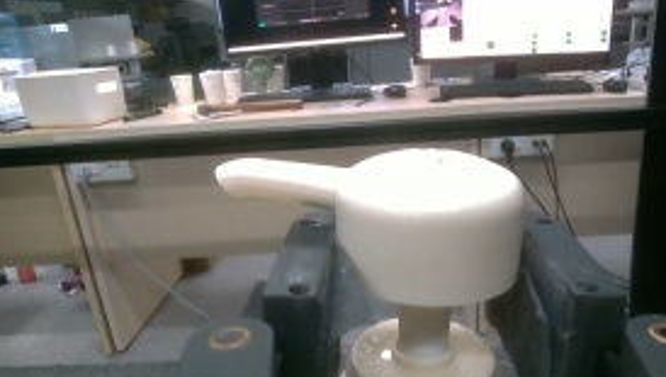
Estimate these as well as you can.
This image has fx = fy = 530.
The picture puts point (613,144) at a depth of 1368 mm.
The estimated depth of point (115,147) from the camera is 1028 mm.
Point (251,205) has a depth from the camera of 1542 mm.
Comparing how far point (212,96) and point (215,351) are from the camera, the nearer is point (215,351).
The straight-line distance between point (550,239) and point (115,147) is 1043 mm.
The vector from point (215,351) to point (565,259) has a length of 54 mm.
